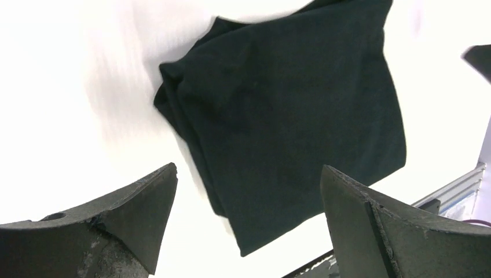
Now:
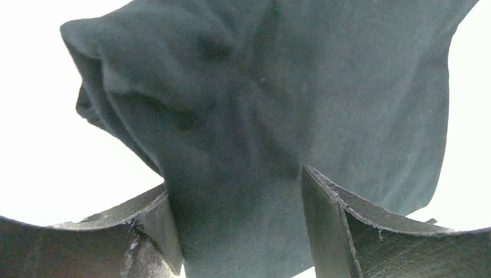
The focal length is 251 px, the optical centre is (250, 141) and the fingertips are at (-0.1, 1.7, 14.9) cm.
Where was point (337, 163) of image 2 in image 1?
[318, 133]
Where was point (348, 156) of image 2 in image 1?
[325, 127]
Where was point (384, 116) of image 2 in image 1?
[345, 97]
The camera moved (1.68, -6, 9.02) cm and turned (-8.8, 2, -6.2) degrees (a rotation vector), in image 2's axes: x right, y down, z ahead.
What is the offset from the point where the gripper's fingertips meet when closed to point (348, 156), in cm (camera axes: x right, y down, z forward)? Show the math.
In image 1: (325, 127)
Lens distortion: small
With the camera's turn undone = (325, 127) rotated by (8.8, -2, 6.2) degrees = (320, 96)
Shift in y = 96 - 156 = -60 px
Pixels from centre = 96 - 141 = -45 px
Depth = (focal length * move down - pixels from centre * move ahead) / shift = (251 * (-6) - (-45) * 9.02) / (-60) = (-1506 - (-405.9)) / (-60) = -1100.1 / (-60) = 18.3 cm
Right of the camera = (x - centre x) * depth / focal length = (348 - 250) * 18.3 / 251 = 7.1 cm
Down from the camera = (y - centre y) * depth / focal length = (156 - 141) * 18.3 / 251 = 1.1 cm
From the fingertips = (right, down, depth) - fingertips = (7.1, 1.1, 18.3) - (-0.1, 1.7, 14.9) = (7.2, -0.6, 3.4) cm
Would the fingertips close on that exact spot? no
